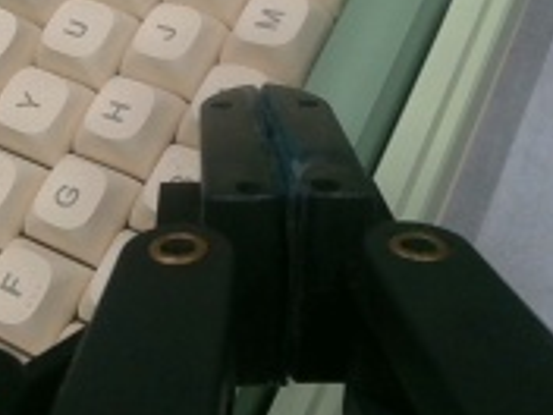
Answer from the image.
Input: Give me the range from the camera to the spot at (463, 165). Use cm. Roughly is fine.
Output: It's 14 centimetres away.
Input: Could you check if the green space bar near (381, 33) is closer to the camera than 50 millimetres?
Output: No.
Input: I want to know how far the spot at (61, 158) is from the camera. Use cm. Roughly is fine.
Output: About 13 centimetres.
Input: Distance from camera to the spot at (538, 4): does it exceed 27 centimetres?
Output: No.
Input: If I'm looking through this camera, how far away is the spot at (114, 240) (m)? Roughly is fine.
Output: Approximately 0.12 metres.
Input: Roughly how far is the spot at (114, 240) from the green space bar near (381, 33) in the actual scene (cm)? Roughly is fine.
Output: Roughly 6 centimetres in a straight line.
